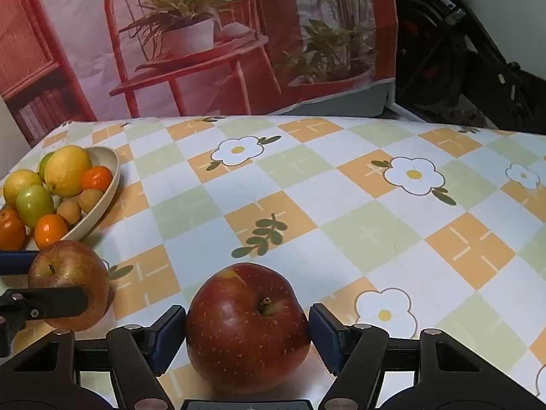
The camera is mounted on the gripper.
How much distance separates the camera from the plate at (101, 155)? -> Estimated at 36.2 centimetres.
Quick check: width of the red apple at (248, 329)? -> Around 5.1 centimetres across.
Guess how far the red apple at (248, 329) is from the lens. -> The red apple at (248, 329) sits about 11.6 centimetres away.
